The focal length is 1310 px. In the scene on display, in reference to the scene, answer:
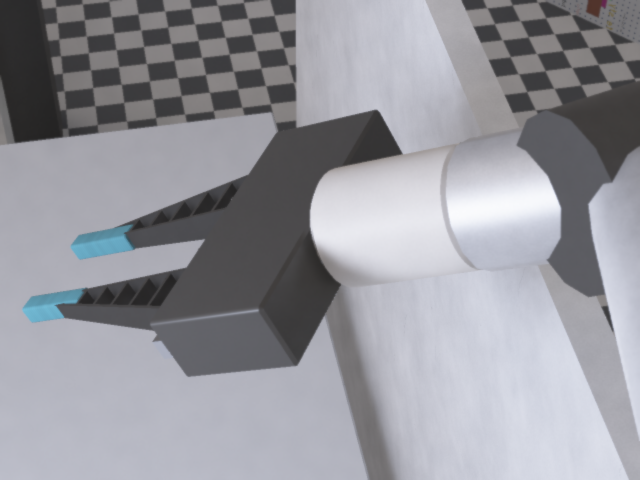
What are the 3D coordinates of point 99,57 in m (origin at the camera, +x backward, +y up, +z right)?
(-2.324, 0.324, -0.392)

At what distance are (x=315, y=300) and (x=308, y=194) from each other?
0.162 ft

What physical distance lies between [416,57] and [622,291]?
1.408 ft

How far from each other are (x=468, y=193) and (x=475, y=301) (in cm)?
25.0

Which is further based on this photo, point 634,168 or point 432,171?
point 432,171

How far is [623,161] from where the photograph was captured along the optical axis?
422 millimetres

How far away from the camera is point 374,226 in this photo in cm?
50.0

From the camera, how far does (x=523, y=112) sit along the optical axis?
223.3cm

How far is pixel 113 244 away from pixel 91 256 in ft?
0.063

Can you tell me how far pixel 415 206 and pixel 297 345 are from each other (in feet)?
0.232

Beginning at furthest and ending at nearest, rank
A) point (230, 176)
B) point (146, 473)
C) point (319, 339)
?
point (230, 176)
point (319, 339)
point (146, 473)

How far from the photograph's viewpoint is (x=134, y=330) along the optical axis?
1.101 meters

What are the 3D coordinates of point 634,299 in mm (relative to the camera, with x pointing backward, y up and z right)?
(-353, -16, 85)

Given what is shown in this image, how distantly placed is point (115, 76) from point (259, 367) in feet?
6.032

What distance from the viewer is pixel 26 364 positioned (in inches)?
42.30

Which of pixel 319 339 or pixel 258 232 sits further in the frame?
pixel 319 339

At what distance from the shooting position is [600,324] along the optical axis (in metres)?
0.574

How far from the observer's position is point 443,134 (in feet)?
2.422

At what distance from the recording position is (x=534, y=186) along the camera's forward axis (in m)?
0.460

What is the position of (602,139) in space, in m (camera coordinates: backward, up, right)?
(-0.424, 0.033, 0.092)

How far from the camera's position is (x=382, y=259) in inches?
19.87

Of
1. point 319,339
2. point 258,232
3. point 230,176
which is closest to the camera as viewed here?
point 258,232

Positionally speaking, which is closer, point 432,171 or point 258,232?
point 432,171
